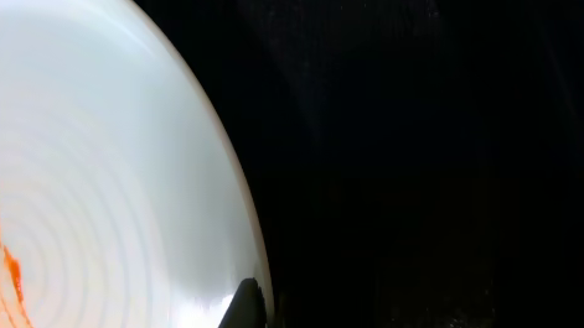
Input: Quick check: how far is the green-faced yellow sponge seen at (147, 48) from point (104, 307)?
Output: I can't see the green-faced yellow sponge here.
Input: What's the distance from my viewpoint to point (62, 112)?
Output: 11.0 centimeters
